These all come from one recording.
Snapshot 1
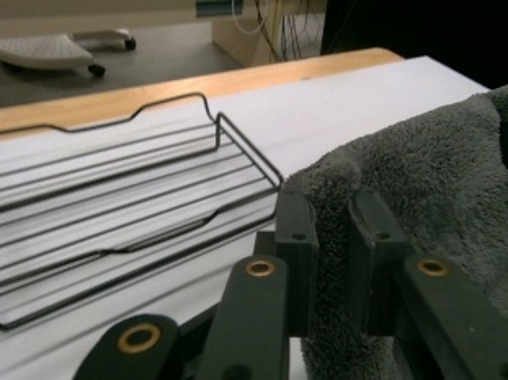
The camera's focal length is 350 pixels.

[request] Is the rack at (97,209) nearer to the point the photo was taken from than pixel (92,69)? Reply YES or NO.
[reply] YES
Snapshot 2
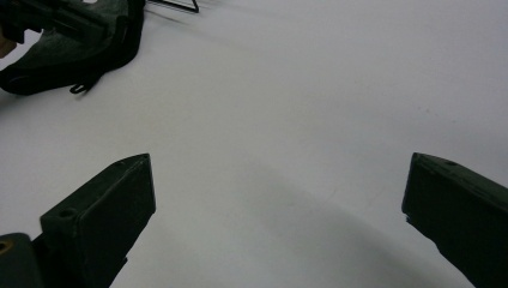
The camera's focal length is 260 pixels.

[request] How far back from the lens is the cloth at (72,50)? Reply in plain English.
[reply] From the lens, the cloth at (72,50) is about 307 mm away.
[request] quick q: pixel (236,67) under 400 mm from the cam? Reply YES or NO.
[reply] YES
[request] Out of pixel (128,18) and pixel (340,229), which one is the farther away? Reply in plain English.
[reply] Between pixel (128,18) and pixel (340,229), the object deeper in the scene is pixel (128,18).
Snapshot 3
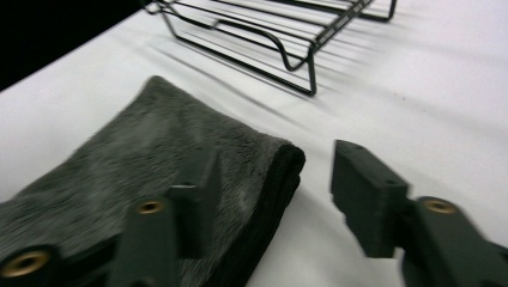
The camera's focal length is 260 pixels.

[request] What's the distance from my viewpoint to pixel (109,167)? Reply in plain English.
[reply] The camera is separated from pixel (109,167) by 177 mm.
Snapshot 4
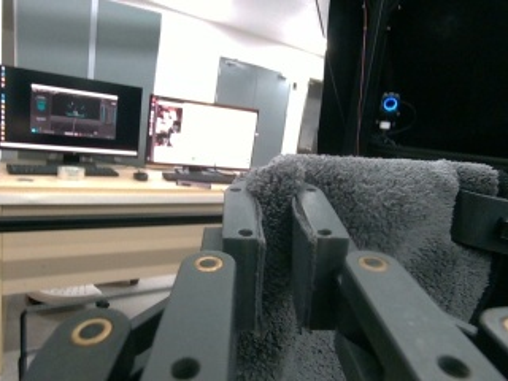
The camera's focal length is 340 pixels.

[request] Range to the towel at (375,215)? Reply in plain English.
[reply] The camera sees the towel at (375,215) at a depth of 135 mm.
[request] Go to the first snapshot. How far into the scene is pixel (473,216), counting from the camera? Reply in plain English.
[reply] Seen from the camera, pixel (473,216) lies at a depth of 136 mm.
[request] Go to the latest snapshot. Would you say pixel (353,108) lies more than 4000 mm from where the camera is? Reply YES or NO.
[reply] NO
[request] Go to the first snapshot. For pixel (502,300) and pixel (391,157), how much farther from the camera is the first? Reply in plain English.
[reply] The depth gap between pixel (391,157) and the farther pixel (502,300) is 36 mm.
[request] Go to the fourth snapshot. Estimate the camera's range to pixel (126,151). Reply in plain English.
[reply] The depth at pixel (126,151) is 1685 mm.
